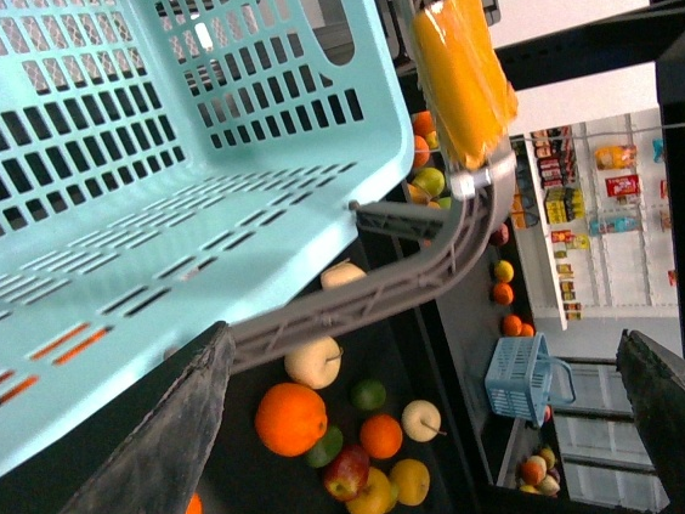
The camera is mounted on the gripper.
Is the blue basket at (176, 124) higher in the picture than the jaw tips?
Yes.

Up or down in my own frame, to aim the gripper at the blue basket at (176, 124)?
Move down.

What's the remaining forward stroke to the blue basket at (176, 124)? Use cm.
Roughly 32.5 centimetres ahead of the tips.

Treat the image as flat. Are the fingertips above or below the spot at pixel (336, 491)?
The fingertips appear above the spot at pixel (336, 491) in the image.

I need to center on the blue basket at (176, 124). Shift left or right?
That's left.

